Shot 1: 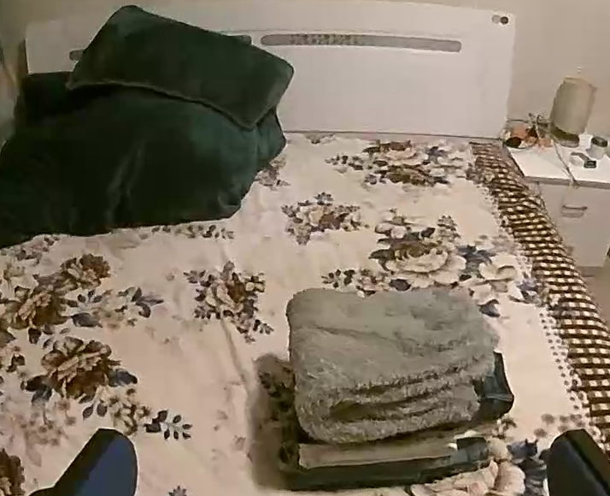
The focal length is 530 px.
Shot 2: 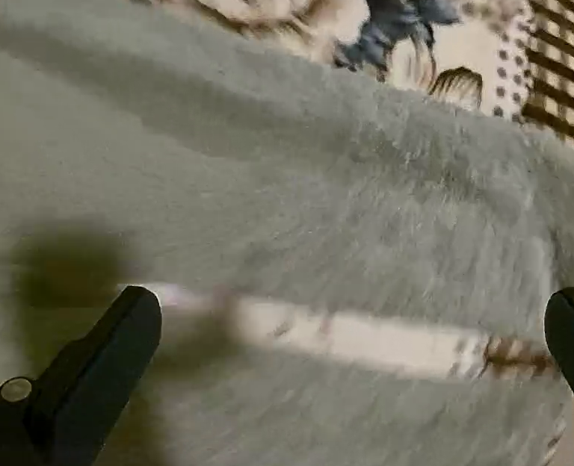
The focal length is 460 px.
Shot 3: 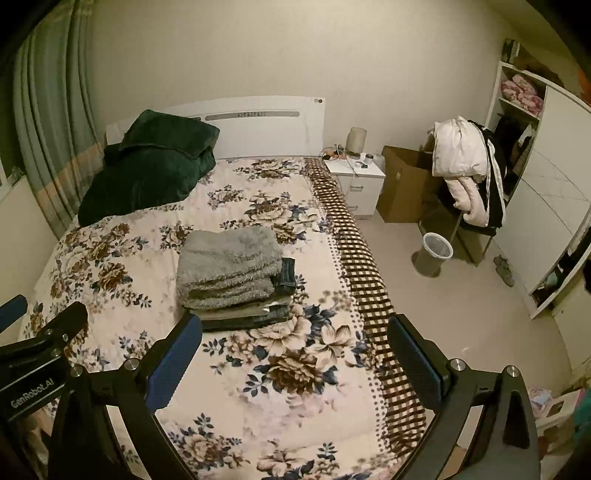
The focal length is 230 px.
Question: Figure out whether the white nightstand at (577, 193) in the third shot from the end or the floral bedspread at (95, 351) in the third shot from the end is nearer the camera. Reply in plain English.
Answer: Looks like the floral bedspread.

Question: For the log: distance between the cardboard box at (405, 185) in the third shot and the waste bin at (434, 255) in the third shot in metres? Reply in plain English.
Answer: I'd say 0.70 metres.

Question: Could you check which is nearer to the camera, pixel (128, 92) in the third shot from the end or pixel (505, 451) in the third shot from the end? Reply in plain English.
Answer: It's pixel (505, 451) in the third shot from the end.

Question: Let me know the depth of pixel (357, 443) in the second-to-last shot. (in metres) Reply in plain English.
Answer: Roughly 0.33 metres.

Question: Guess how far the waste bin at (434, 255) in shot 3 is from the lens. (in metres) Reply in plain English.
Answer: I'd estimate 1.39 metres.

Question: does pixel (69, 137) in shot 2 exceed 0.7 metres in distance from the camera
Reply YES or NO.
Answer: NO

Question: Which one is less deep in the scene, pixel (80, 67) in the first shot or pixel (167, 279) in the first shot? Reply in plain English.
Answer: pixel (167, 279) in the first shot

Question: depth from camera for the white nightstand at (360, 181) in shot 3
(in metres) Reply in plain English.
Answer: 1.75 metres from the camera.

